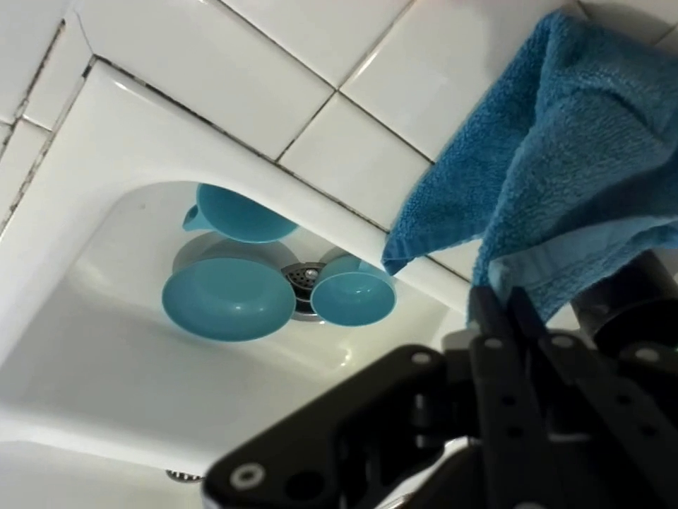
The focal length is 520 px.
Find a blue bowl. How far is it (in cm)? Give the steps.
Position in the image: (227, 297)
Edge pixels: (162, 299), (295, 299)
Span in the image = 295 - 162 = 133 px
Real span ~ 14.5 cm
Depth = focal length * real span / span in the image = 520 * 14.5 / 133 = 56.7 cm
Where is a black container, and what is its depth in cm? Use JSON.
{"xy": [633, 309], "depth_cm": 36.3}
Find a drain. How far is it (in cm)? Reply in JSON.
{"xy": [300, 273], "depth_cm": 59.9}
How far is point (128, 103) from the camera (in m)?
0.257
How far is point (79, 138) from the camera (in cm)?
26.8
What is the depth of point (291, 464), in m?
0.088
